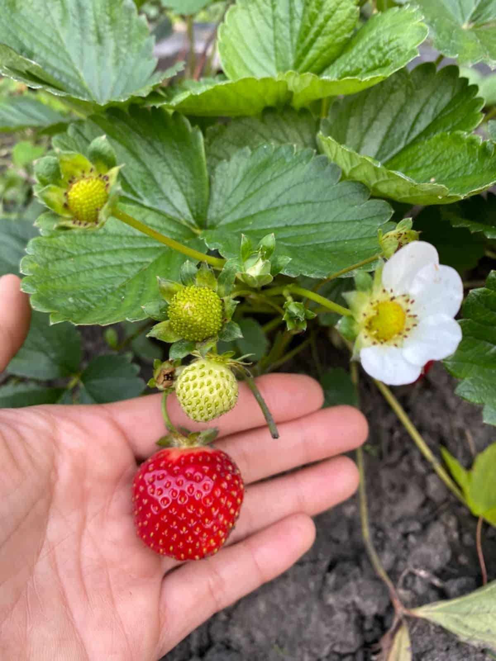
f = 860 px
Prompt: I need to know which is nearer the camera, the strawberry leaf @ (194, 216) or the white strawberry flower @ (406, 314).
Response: the white strawberry flower

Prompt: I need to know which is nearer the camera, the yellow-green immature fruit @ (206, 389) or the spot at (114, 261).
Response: the yellow-green immature fruit @ (206, 389)

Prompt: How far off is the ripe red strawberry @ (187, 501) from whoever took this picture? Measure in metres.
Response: 0.281 m

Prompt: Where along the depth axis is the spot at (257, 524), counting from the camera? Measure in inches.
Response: 13.6 in

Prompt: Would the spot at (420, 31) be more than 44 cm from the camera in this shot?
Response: no

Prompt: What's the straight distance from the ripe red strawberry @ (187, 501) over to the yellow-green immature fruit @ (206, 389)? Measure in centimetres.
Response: 5.3 cm

